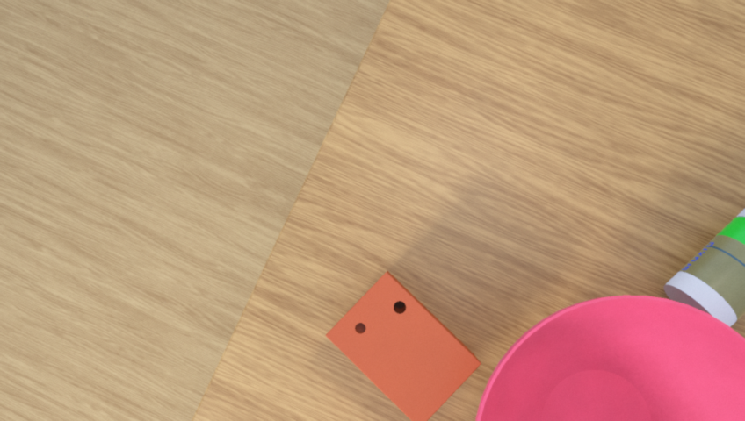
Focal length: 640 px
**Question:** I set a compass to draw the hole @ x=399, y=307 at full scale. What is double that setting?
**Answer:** 10 mm

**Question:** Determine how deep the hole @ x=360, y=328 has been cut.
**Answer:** 10 mm

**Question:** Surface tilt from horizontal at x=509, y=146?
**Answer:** 0°

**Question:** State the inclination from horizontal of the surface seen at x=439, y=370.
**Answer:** 0°

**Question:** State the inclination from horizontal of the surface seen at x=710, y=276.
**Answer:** 37°

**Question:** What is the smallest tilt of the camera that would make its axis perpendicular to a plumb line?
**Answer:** 85°

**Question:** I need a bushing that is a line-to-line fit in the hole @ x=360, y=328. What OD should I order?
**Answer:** 8 mm

